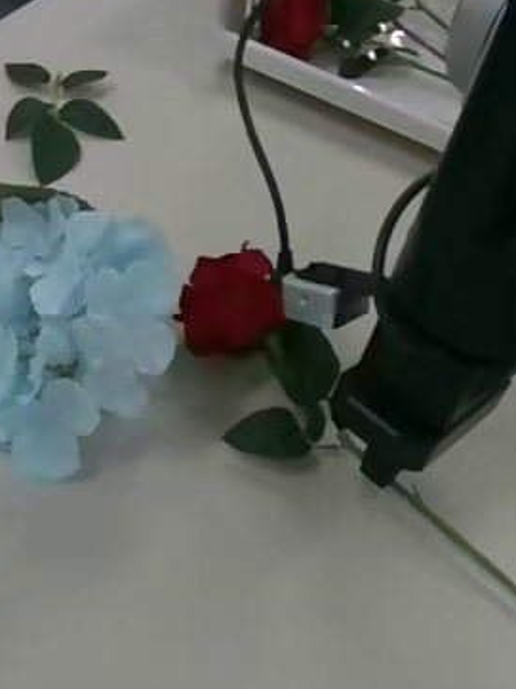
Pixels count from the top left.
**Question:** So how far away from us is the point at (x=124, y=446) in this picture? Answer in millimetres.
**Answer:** 455 millimetres.

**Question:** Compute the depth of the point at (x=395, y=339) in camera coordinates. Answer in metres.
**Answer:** 0.374 metres.

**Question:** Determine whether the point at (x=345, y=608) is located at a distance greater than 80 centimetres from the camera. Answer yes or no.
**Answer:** No.

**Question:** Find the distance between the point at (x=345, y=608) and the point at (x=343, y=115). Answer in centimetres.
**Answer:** 50.8 centimetres.

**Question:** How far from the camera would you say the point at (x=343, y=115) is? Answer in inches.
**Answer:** 29.9 inches.

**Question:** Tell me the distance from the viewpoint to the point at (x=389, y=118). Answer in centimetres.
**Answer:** 71.8 centimetres.

